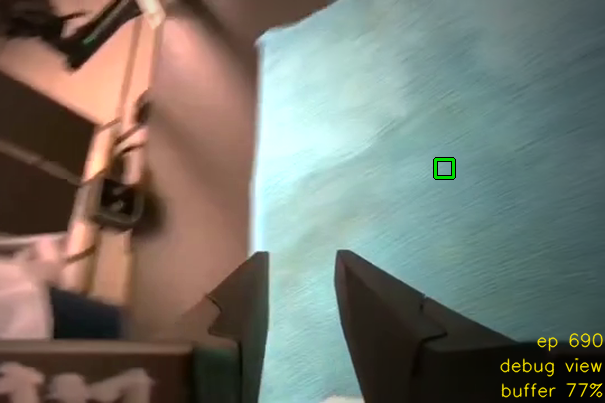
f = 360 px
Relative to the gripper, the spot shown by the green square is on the right.
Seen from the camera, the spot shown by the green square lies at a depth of 7.4 inches.
